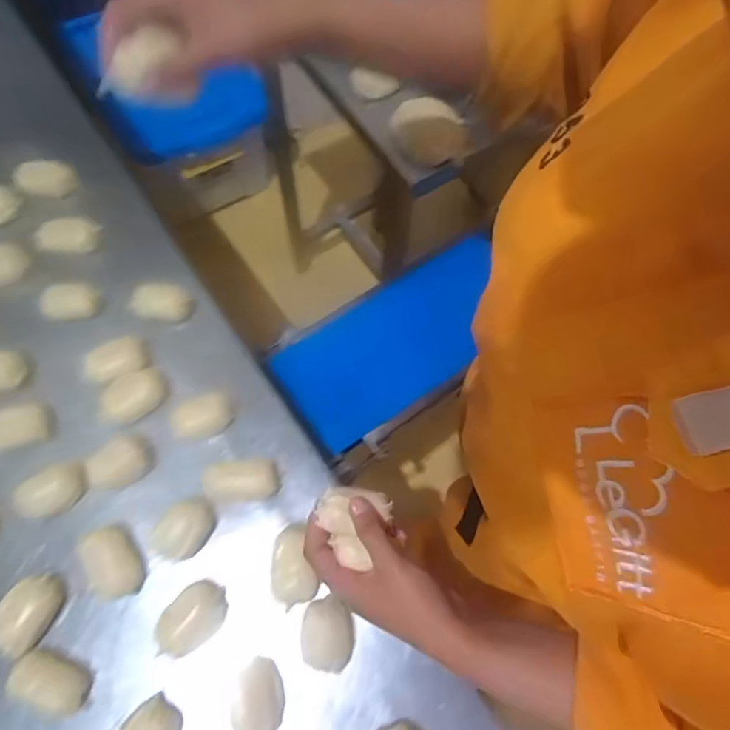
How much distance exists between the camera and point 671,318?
0.198 meters

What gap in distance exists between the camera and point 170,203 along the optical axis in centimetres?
164.5

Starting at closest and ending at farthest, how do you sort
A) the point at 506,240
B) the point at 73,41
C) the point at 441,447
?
the point at 506,240
the point at 441,447
the point at 73,41

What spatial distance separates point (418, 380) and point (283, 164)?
1285 mm

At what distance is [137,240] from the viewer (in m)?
0.711

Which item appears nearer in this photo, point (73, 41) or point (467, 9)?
point (467, 9)

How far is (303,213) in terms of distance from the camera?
188.3 cm

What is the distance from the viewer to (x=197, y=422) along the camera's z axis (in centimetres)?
54.9

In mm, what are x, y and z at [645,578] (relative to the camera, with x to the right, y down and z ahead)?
(111, 84, 215)

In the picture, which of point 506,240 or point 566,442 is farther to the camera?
point 506,240

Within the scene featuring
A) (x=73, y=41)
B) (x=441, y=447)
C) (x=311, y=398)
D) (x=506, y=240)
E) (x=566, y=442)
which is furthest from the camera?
(x=73, y=41)

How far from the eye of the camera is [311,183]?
1856 millimetres

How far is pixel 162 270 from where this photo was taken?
0.692m

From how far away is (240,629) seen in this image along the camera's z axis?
643 mm

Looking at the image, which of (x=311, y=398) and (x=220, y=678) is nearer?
(x=220, y=678)

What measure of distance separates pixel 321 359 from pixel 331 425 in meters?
0.089

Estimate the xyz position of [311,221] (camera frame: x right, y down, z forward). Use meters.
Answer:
(-0.191, -0.512, 1.905)

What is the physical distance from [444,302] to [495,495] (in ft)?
1.614

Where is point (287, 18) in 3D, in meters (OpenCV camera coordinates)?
(-0.055, -0.248, 0.377)

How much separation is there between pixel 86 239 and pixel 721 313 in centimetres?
64.6

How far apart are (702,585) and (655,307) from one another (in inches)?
4.07

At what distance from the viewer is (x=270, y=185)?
1.786 meters

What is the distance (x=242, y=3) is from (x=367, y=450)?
1.553 ft
